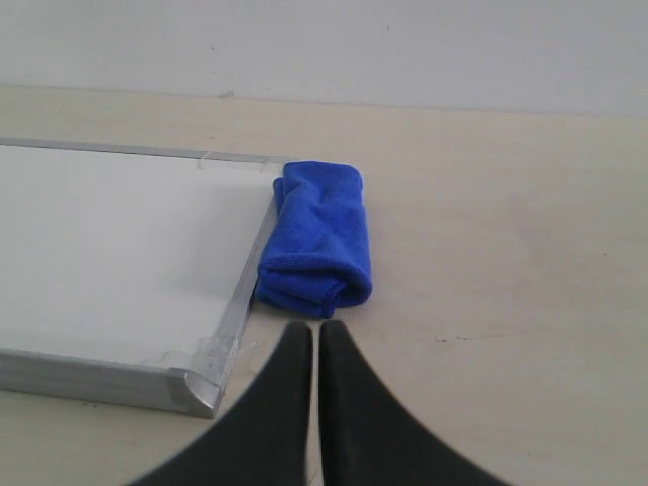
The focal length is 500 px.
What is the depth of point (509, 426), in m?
0.286
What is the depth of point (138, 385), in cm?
28.7
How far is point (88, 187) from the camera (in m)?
0.491
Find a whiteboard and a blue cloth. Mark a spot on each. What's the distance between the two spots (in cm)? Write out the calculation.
Whiteboard: pixel (112, 238), depth ~ 42.6 cm
Blue cloth: pixel (316, 236), depth ~ 37.5 cm
Difference across the image ~ 17.3 cm
Depth difference = 42.6 - 37.5 = 5.1 cm
Straight-line distance = sqrt(difference across the image**2 + depth difference**2) = sqrt(17.3**2 + 5.1**2) = 18.0 cm
